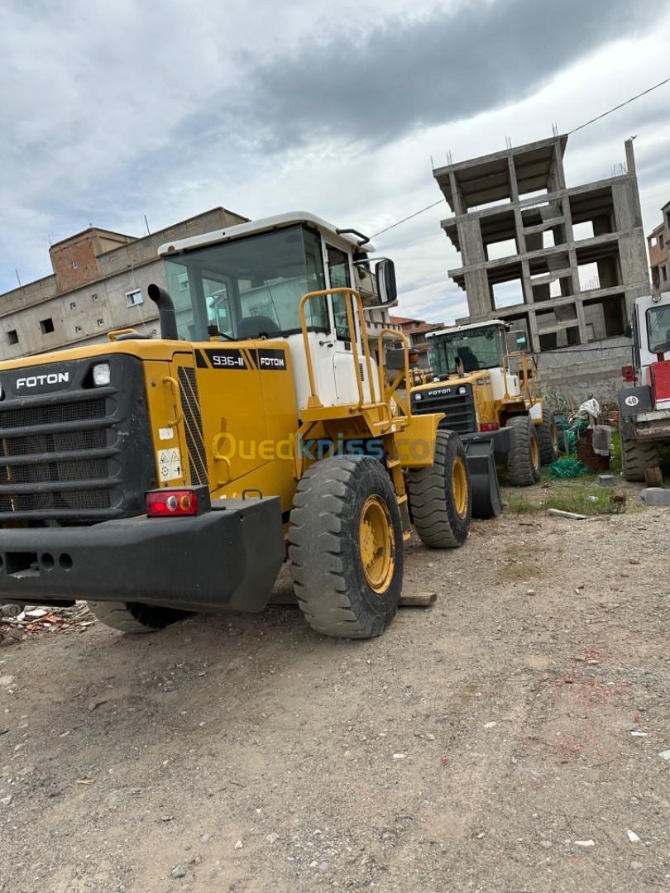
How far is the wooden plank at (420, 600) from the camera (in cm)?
480.9
